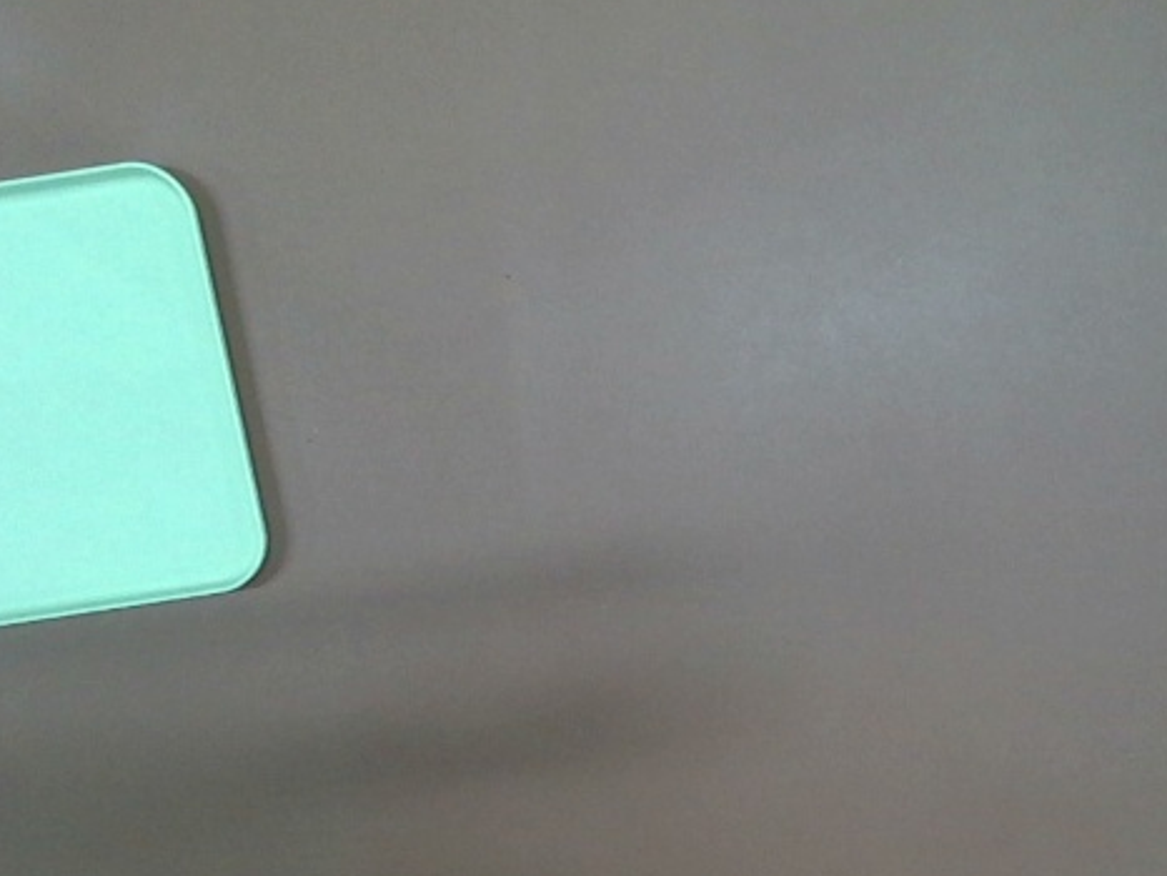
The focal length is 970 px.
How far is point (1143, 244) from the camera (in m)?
0.589
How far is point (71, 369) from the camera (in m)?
0.602
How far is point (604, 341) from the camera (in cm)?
60.0
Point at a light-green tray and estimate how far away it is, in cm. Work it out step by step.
Position in the image: (76, 456)
Edge pixels: (23, 180), (86, 609)
Size in the image = √((86 − 23)² + (609 − 180)²) = 434 px
Real size ≈ 26.6 cm
Depth = focal length × real size ÷ size in the image = 970 × 26.6 ÷ 434 = 59.5 cm
